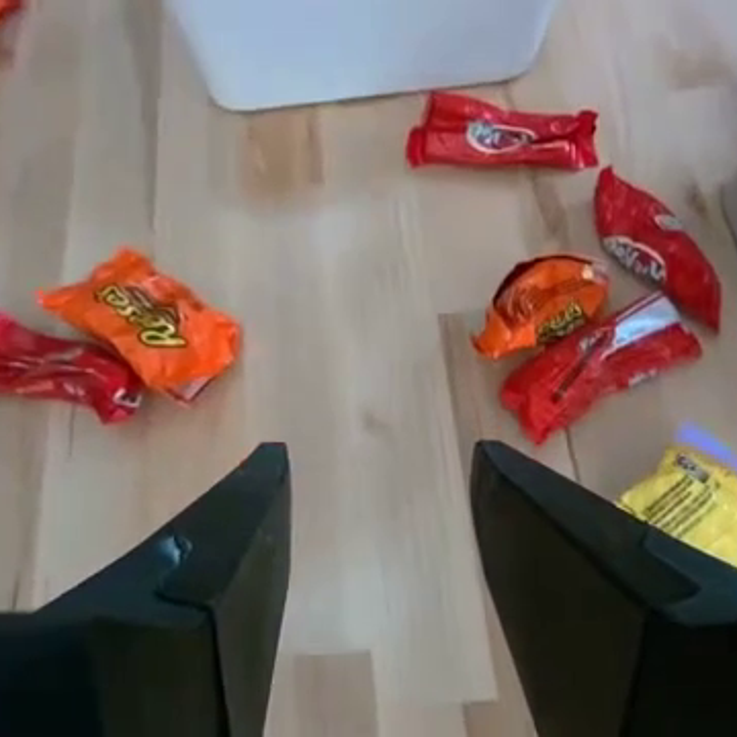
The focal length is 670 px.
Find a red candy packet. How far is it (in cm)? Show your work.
Location: (649, 242)
Endpoints: (596, 197), (719, 296)
Apparent size = sqrt((719 - 596)^2 + (296 - 197)^2) = 158 px
Physical size: about 6.9 cm
Depth = focal length * physical size / apparent size = 670 * 6.9 / 158 = 29.3 cm
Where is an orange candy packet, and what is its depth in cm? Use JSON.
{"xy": [125, 306], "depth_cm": 28.8}
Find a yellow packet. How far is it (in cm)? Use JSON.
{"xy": [713, 502], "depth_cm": 23.6}
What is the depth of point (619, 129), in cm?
32.7
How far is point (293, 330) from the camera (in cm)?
30.2
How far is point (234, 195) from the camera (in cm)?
33.5
